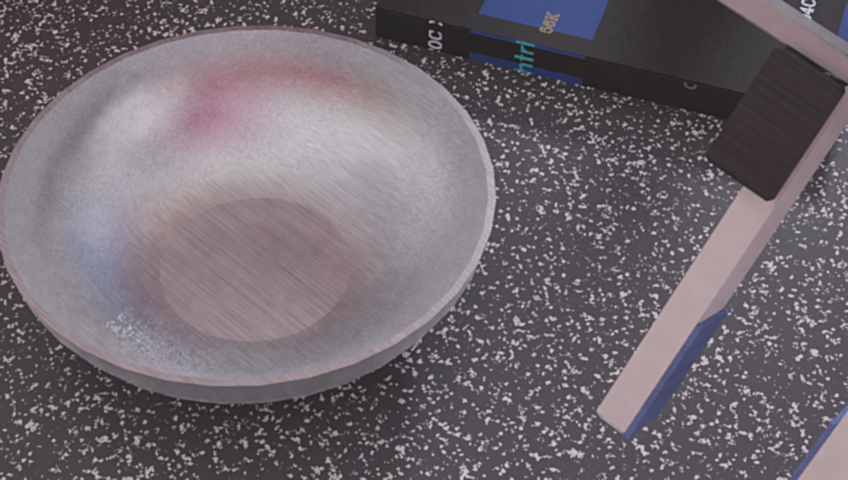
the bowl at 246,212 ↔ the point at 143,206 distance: 4.4 cm
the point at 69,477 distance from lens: 61.8 cm
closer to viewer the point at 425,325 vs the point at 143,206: the point at 425,325
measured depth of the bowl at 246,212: 70.5 cm
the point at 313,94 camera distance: 72.2 cm
